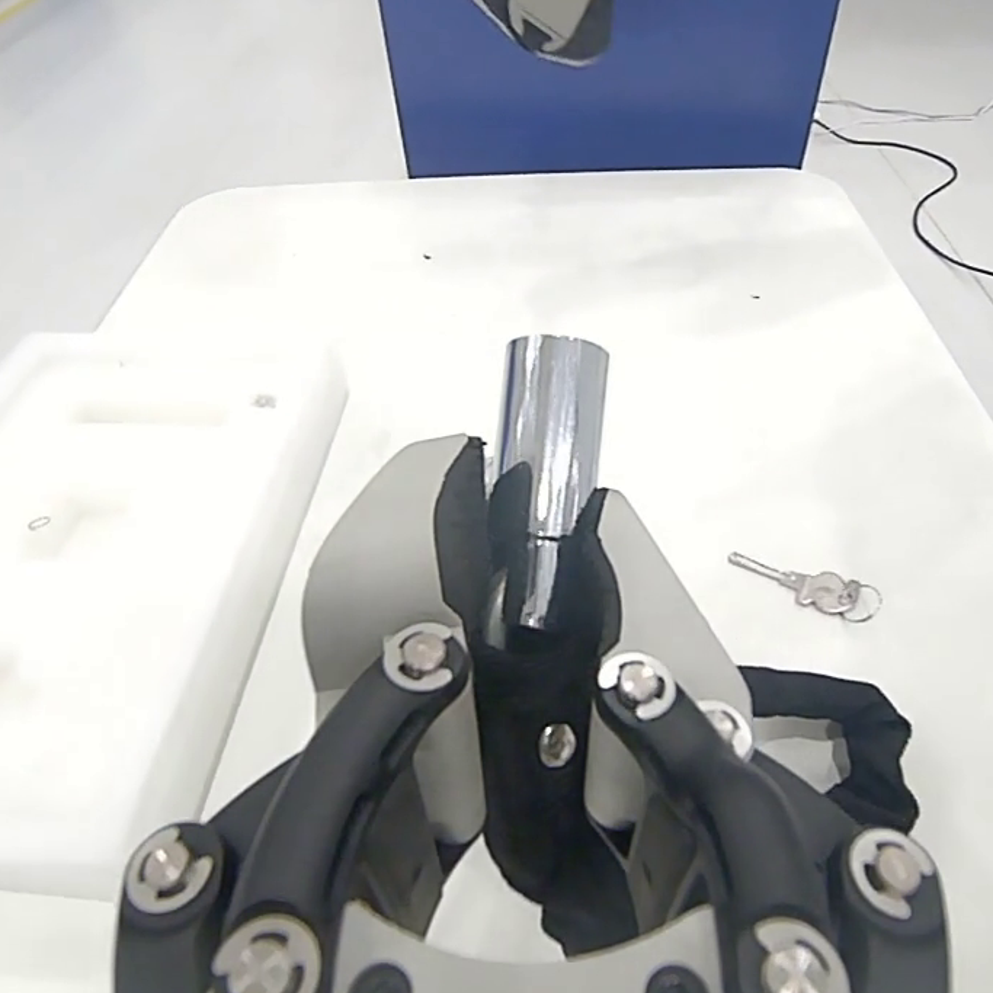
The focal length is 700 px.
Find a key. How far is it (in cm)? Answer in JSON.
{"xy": [813, 585], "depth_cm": 33.6}
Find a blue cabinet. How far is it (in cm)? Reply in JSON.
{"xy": [705, 50], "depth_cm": 60.2}
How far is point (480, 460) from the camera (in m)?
0.134
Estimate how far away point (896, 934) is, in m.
0.066
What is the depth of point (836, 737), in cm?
28.5
